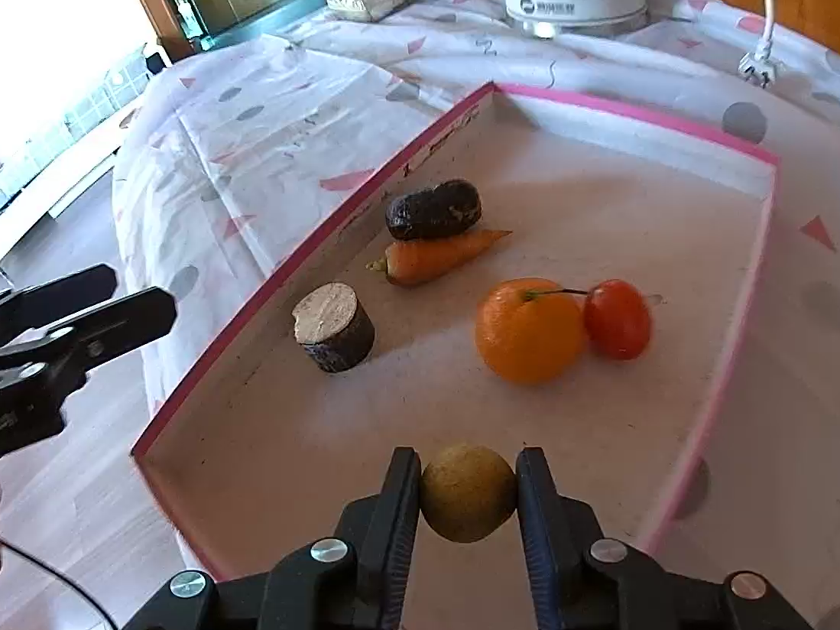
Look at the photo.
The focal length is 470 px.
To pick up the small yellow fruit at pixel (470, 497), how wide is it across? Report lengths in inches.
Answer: 1.0 inches
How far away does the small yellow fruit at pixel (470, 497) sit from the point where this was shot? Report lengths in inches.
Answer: 4.1 inches
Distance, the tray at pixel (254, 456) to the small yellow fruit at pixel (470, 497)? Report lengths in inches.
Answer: 5.0 inches
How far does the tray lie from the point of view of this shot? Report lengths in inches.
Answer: 7.4 inches
